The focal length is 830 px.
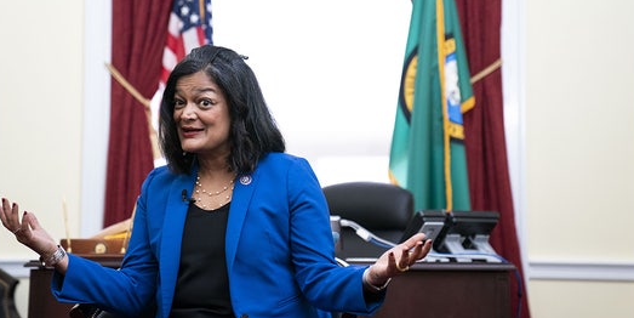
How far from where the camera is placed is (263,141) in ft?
7.23

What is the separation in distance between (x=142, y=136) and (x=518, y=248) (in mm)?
2192

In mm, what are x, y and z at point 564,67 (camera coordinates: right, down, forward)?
(1343, -497, 4490)

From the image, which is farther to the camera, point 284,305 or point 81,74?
point 81,74

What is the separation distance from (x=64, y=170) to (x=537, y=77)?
2704 mm

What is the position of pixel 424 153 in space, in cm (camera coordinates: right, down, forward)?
(59, -3, 455)

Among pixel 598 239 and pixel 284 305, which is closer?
pixel 284 305

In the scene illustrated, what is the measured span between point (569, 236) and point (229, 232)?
2880 mm

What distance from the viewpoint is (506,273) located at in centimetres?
292

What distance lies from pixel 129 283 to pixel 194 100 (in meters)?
0.50

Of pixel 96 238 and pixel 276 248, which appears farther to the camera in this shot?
pixel 96 238

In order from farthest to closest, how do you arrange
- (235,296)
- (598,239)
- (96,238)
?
(598,239)
(96,238)
(235,296)

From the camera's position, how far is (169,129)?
7.32ft

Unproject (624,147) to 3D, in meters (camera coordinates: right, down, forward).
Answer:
(1.66, -0.06, 4.46)

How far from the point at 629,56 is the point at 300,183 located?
2.96m

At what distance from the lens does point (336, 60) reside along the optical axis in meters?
4.86

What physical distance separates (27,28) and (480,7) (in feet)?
8.51

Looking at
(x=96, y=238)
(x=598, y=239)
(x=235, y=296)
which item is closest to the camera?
(x=235, y=296)

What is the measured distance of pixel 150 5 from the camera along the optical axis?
15.7 feet

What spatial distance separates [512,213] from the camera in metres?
4.50

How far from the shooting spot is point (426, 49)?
15.1ft

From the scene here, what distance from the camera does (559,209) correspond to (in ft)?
14.7

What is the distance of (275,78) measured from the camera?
4867mm
